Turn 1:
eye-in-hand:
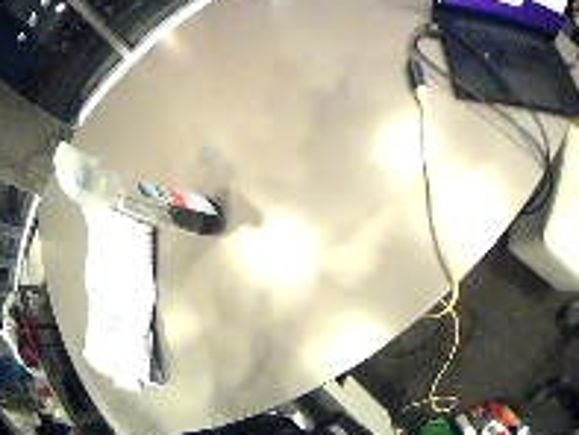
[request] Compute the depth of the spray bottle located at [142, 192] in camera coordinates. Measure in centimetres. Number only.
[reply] 21.8
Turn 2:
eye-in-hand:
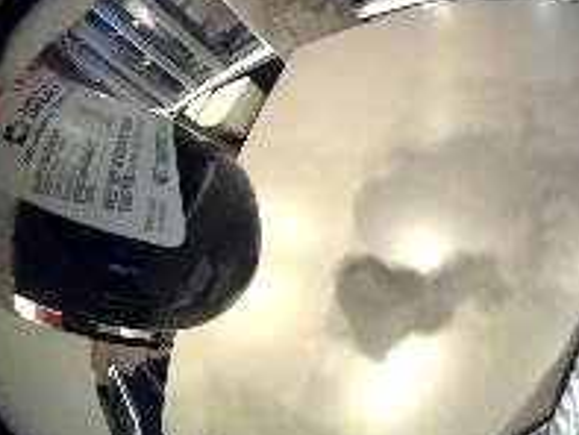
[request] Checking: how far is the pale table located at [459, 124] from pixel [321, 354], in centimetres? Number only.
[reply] 27.2
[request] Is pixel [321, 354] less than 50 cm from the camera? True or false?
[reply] true
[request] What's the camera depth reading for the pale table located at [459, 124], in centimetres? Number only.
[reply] 17.4
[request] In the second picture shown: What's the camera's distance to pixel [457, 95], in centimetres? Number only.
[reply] 18.1
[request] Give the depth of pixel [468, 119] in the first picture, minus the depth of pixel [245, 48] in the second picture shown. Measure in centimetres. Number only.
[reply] -209.8
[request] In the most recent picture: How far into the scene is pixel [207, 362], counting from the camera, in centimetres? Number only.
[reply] 29.3
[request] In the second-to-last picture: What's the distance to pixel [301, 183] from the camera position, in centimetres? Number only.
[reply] 32.6
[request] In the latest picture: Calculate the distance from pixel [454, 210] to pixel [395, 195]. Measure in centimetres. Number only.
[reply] 5.9
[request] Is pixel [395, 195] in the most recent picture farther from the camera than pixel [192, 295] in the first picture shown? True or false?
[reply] false
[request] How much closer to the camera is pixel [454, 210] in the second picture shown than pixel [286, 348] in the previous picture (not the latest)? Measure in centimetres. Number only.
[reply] 13.6
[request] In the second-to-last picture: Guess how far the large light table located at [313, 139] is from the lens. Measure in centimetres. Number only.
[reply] 33.1
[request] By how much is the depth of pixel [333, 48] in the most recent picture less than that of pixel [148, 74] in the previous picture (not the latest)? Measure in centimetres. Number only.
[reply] 13.4
